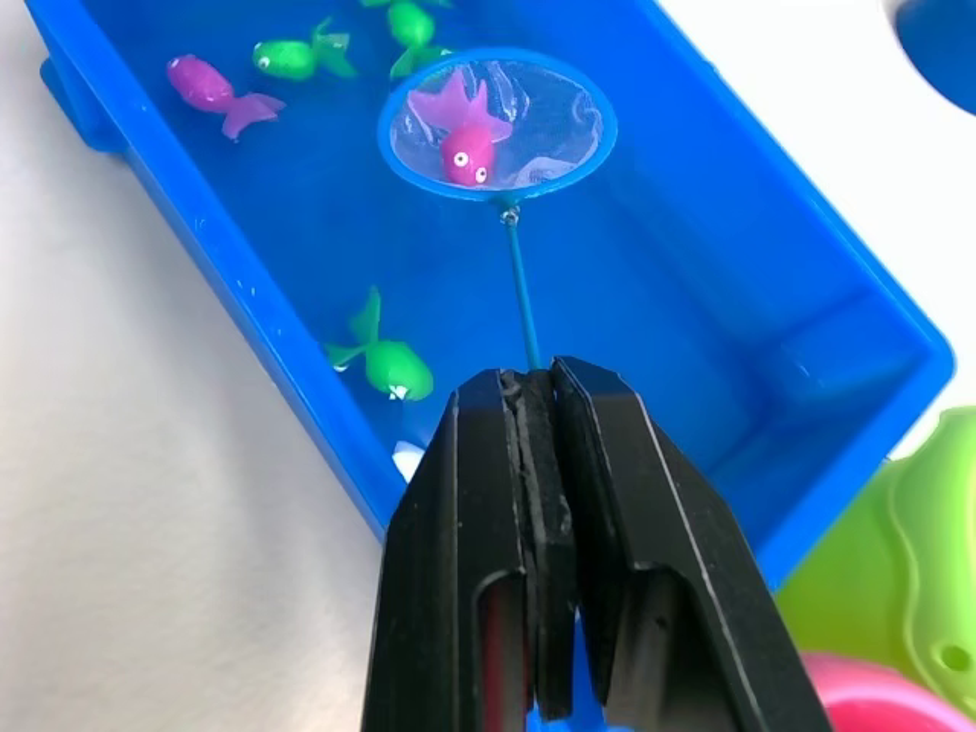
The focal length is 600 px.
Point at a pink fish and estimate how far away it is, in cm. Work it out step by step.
Location: (205, 90)
Opposite edges: (167, 74), (258, 121)
Apparent size = √((258 - 167)² + (121 - 74)²) = 102 px
Physical size ≈ 3.4 cm
Distance = focal length × physical size / apparent size = 600 × 3.4 / 102 = 20.0 cm
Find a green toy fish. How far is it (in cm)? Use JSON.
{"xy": [282, 60], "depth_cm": 21.2}
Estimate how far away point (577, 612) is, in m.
0.065
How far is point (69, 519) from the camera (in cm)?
17.0
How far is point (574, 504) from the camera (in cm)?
6.9
